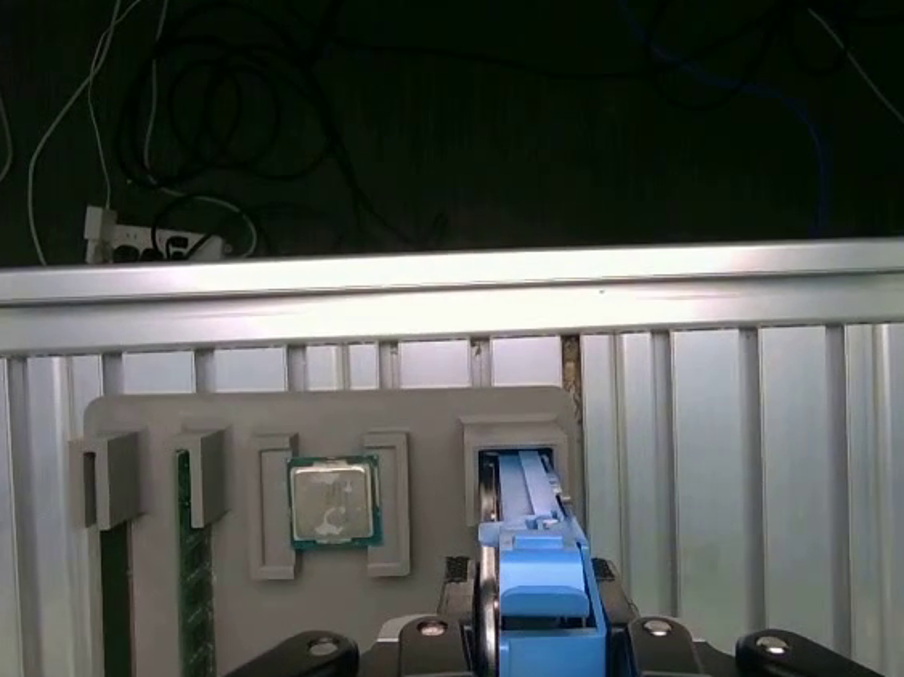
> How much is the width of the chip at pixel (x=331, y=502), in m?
0.036
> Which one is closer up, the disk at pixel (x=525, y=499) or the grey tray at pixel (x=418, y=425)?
disk
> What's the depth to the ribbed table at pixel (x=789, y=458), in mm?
282
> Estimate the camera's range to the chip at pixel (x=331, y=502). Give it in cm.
25.4
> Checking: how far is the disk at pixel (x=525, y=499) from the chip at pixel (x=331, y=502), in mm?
111
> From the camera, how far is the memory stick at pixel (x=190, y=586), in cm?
24.5
